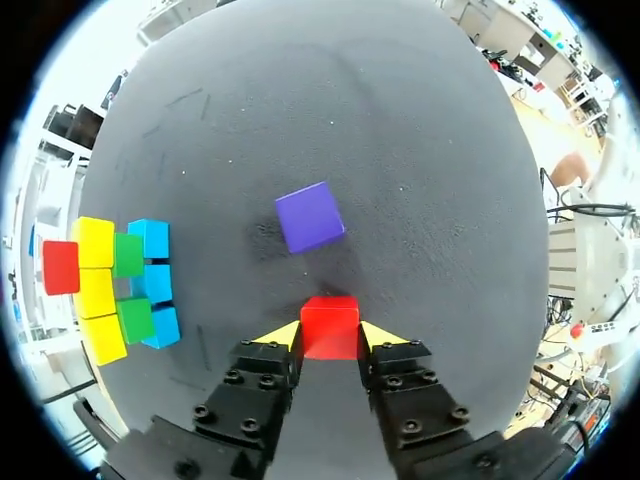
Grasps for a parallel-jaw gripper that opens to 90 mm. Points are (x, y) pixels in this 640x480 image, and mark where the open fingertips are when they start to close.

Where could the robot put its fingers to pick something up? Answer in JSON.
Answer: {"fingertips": [[274, 237], [354, 209]]}

